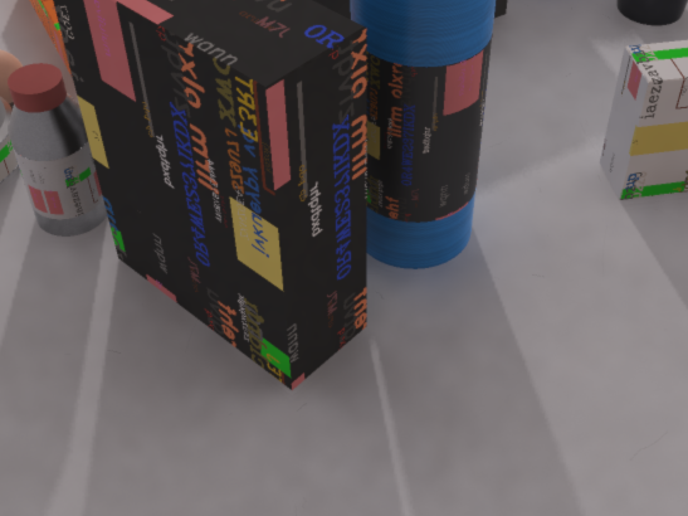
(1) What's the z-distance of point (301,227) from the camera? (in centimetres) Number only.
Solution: 47
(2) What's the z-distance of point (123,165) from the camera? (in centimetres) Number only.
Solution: 54
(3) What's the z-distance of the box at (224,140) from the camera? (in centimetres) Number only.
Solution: 45
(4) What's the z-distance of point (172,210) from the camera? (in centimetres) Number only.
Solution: 53
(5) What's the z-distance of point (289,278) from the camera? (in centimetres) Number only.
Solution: 49
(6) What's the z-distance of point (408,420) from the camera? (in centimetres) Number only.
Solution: 53
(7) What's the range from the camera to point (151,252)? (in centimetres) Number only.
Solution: 58
